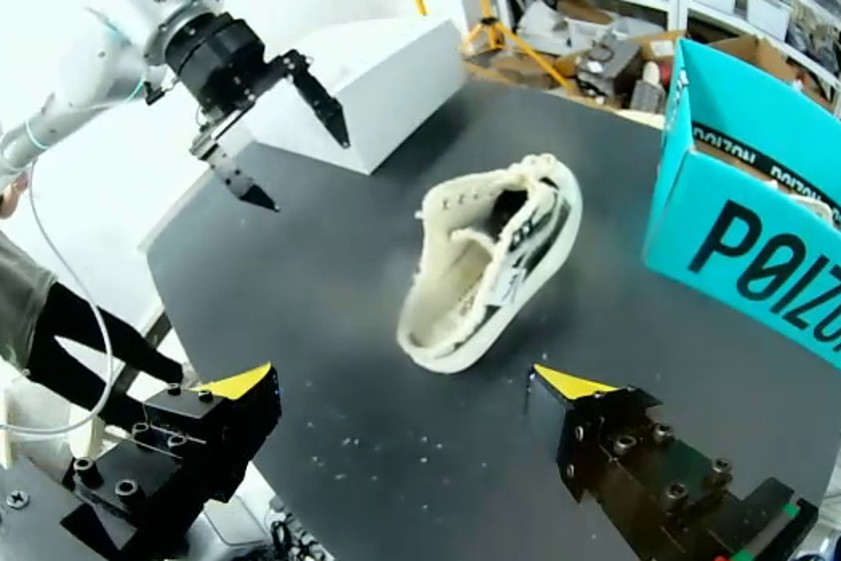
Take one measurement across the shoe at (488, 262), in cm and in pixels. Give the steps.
True size ~ 12.5 cm
Edges: (423, 205), (529, 298)
Size in the image = sqrt((529 - 423)**2 + (298 - 205)**2) = 141 px
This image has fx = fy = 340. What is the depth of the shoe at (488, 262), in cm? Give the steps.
Depth = focal length * true size / size in the image = 340 * 12.5 / 141 = 30.1 cm
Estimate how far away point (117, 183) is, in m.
1.059
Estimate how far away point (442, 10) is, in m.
1.902
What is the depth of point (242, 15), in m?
1.141
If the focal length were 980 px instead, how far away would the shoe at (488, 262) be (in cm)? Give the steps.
Depth = focal length * true size / size in the image = 980 * 12.5 / 141 = 86.9 cm
